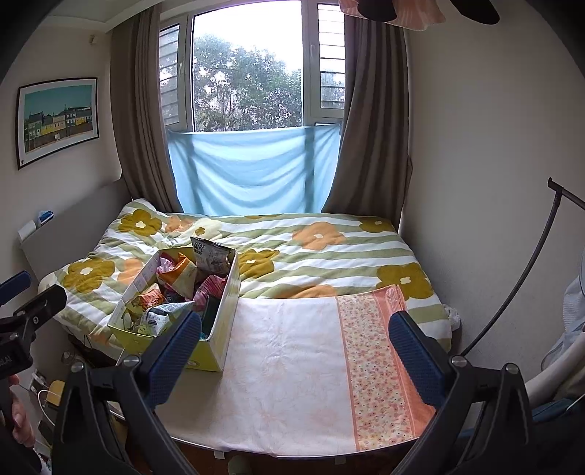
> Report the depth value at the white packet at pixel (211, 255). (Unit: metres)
0.510 metres
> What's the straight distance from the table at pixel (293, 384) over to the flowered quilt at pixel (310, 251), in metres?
0.779 metres
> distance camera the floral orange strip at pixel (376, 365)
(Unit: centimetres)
40.6 centimetres
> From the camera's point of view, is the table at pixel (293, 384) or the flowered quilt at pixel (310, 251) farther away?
the flowered quilt
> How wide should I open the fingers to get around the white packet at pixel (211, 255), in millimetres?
101 millimetres
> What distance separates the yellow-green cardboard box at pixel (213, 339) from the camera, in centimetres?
35.6 centimetres
